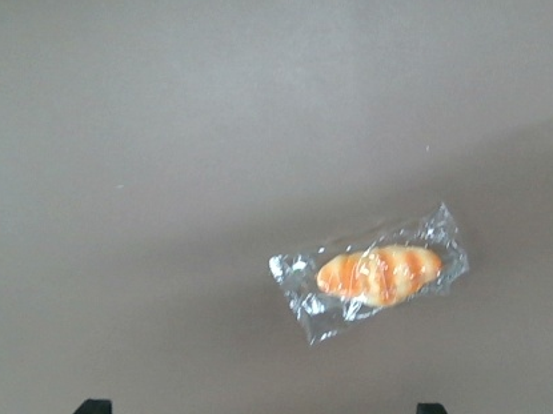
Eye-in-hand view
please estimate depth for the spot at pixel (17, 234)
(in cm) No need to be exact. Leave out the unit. 59
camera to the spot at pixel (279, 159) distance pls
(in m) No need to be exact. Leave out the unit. 0.57
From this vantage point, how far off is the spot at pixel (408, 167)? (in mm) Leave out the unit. 563
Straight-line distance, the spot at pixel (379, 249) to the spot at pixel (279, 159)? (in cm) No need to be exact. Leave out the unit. 15
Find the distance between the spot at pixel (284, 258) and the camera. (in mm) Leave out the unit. 579
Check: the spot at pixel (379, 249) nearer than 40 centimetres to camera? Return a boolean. false
